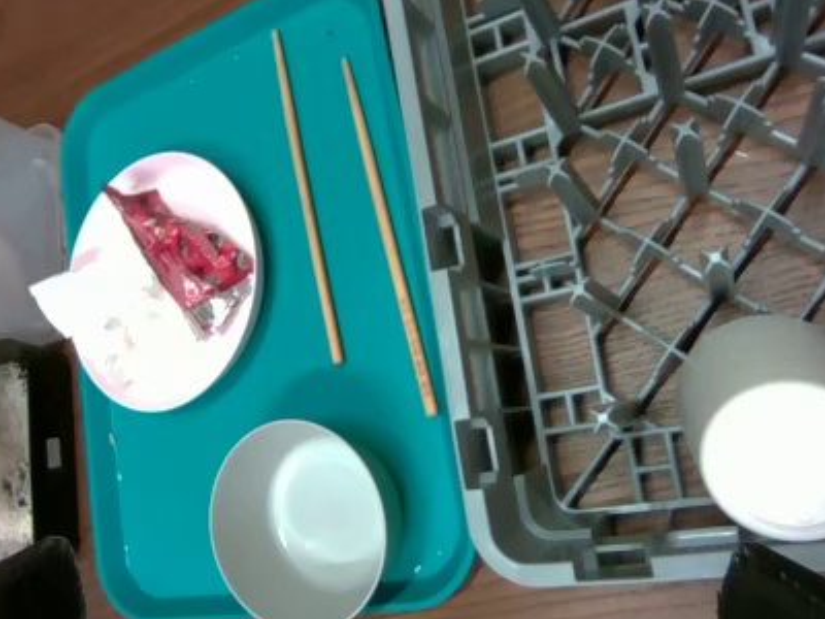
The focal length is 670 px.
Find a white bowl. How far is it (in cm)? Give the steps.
Position in the image: (302, 520)
Edge pixels: (210, 525), (385, 531)
Size in pixels = √((385 - 210)² + (531 - 525)²) = 175 px
Actual size ≈ 10.6 cm
Distance from the camera = focal length · actual size / size in pixels = 670 · 10.6 / 175 = 40.6 cm
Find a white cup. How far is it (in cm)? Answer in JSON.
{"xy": [782, 426], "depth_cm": 20.5}
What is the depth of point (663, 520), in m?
0.326
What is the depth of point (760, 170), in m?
0.325
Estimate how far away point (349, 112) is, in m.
0.437
